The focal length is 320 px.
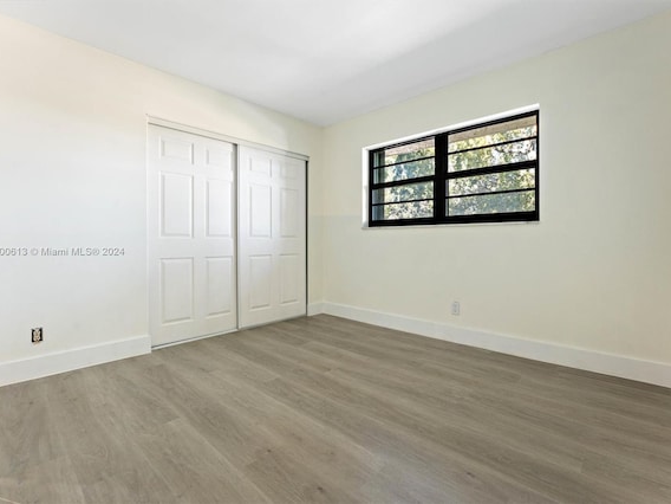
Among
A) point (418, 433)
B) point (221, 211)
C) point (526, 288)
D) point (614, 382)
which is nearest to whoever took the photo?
point (418, 433)

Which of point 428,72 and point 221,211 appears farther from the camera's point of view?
point 221,211

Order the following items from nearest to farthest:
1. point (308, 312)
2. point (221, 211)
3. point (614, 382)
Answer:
point (614, 382) < point (221, 211) < point (308, 312)

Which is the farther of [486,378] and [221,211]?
[221,211]

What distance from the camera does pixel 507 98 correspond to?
8.95ft

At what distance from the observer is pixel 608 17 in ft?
6.92

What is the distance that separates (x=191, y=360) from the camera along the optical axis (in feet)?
8.92

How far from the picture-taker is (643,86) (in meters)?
2.12

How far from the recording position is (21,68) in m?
2.39

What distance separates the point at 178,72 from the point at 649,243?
4.05 m

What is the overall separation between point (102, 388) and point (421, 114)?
11.8 ft

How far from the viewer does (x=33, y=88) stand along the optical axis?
2426 millimetres

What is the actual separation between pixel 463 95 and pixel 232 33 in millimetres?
2086

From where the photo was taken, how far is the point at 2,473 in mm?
1395

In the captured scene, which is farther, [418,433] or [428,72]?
[428,72]

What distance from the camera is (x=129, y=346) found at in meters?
2.82

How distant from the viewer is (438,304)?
323cm

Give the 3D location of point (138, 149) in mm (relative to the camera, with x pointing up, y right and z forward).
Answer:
(894, -1713, 2899)

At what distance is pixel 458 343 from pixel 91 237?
3.31m

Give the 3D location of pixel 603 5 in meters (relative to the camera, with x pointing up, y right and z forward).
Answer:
(1.61, 1.75, 2.01)

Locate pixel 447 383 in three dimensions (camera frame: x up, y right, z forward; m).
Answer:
(-0.90, 0.77, 2.16)

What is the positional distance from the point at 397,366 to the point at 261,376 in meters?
1.03

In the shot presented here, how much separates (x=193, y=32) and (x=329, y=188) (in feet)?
7.57
